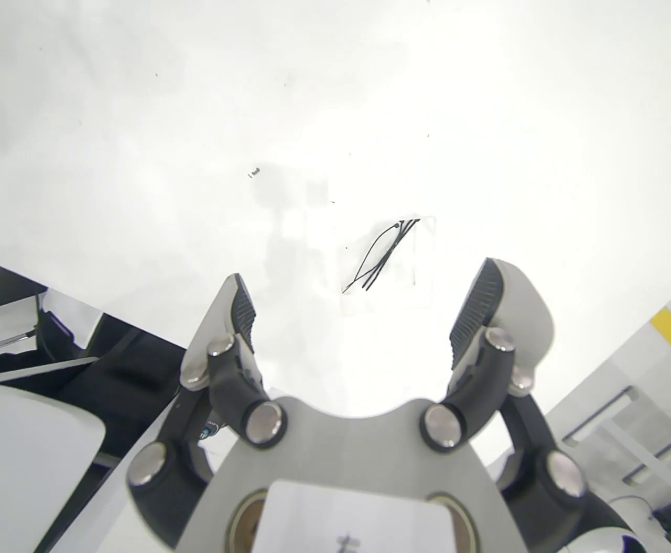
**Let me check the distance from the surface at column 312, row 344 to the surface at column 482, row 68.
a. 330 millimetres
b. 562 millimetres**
a.

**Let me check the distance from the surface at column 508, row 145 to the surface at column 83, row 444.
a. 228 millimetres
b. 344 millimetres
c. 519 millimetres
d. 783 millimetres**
c.

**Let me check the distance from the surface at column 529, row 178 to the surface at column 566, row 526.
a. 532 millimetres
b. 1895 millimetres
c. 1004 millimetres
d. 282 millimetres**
d.

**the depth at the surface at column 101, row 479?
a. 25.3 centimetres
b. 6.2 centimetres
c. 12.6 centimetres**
a.

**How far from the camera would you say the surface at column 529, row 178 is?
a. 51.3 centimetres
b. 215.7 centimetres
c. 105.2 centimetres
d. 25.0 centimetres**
d.

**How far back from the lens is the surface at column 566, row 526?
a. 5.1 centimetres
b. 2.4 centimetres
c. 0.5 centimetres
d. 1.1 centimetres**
a.

